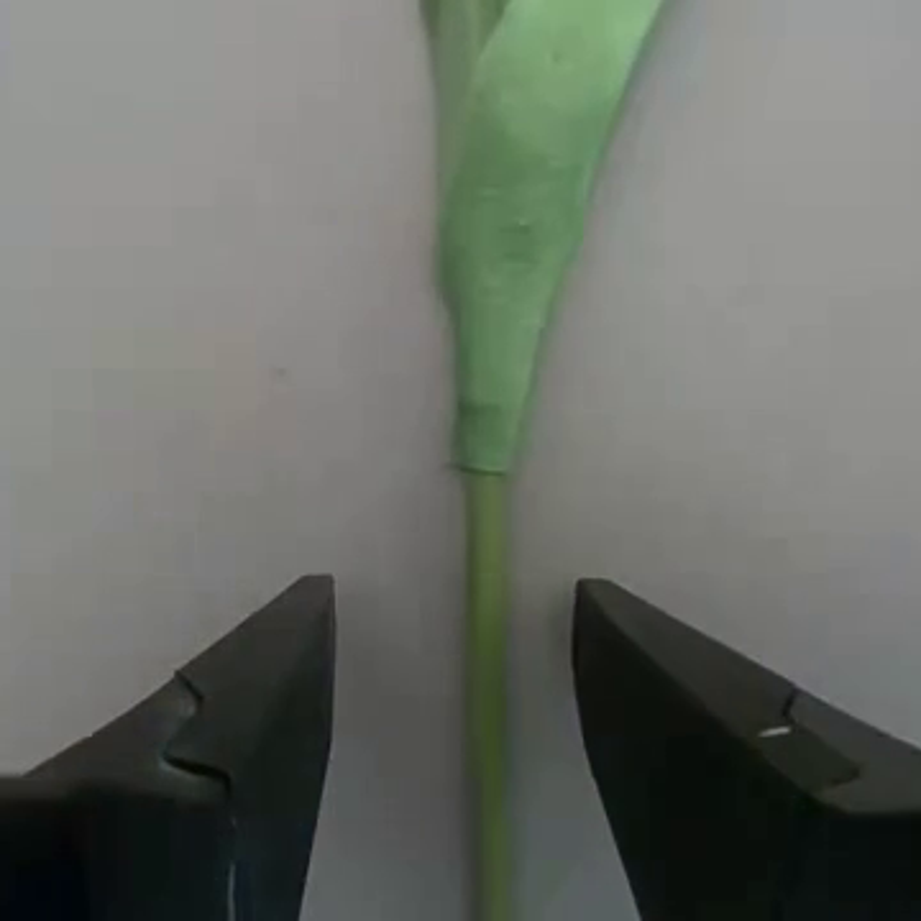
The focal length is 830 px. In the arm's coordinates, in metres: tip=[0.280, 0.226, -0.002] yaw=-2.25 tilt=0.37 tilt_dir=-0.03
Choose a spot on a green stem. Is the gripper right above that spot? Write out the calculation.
Green stem: pixel (484, 484)
Where the gripper would land: (464, 600)
Error right in the image ≈ 0.003 m
Error up in the image ≈ 0.015 m
Image right, in the arm's axes = (cos(yaw), sin(yaw)) = (cos(-2.25), sin(-2.25)) = (-0.628, -0.778)
Image up, in the arm's axes = (-sin(yaw), cos(yaw)) = (0.778, -0.628)
Move = error right · image right + error up · image up = 0.003 · (-0.628, -0.778) + 0.015 · (0.778, -0.628) = (0.010, -0.012) m
Target = tip + move = (0.280, 0.226) + (0.010, -0.012) = (0.290, 0.214) m
Length of the move = √(0.010² + (-0.012)²) = 0.016 m
Lined up (within 0.02 m)? 0.016 < 0.02, so yes
